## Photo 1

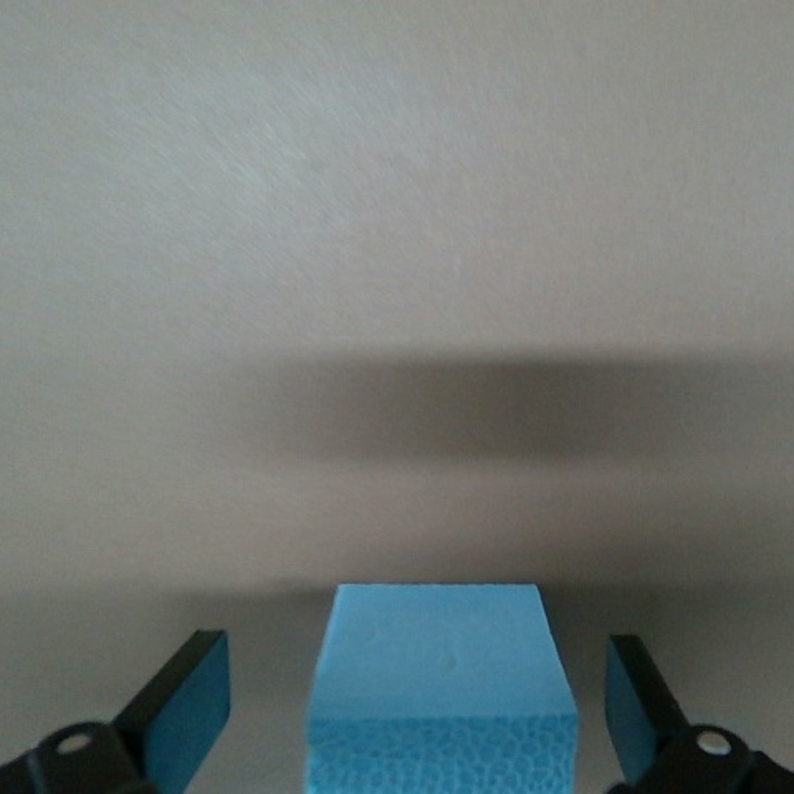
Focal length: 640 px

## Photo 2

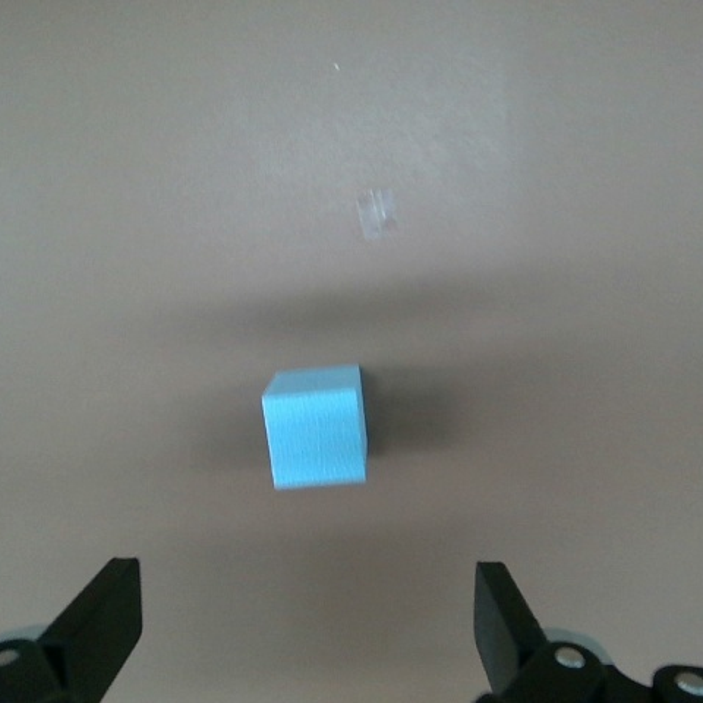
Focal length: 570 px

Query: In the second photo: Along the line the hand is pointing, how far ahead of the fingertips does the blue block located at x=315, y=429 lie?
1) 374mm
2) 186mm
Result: 2
